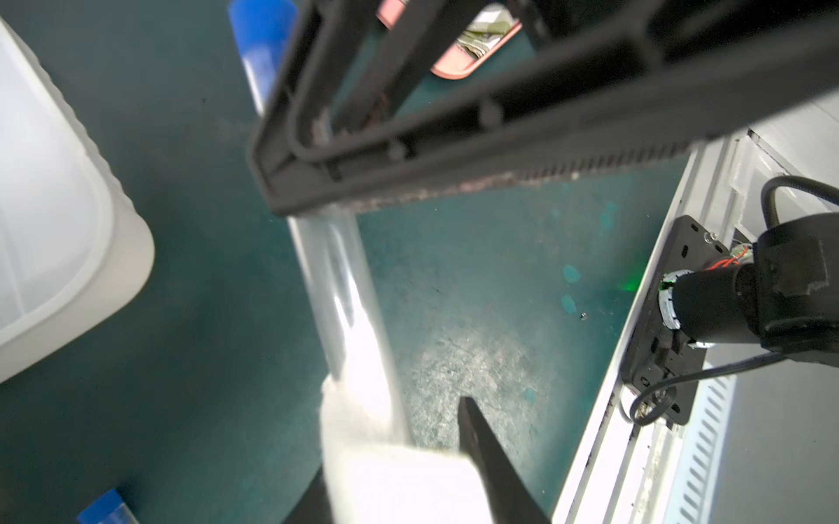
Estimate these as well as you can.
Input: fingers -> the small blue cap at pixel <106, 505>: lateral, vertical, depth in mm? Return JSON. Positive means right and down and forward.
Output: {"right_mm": -171, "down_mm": 103, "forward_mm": 24}
